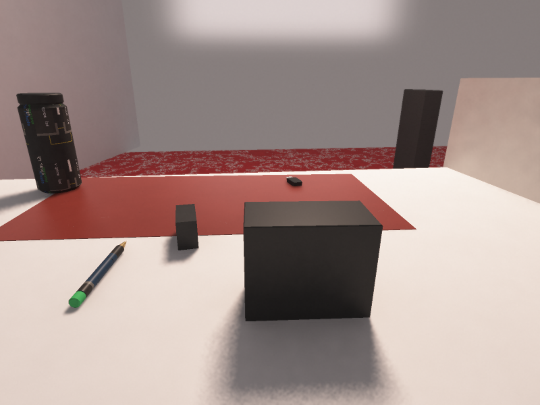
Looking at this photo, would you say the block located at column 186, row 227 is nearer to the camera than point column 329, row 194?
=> yep
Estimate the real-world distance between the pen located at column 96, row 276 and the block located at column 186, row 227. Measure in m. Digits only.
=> 0.096
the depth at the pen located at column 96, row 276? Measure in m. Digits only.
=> 0.297
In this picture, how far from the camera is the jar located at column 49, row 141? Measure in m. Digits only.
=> 0.503
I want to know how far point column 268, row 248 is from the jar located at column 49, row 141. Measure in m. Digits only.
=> 0.449
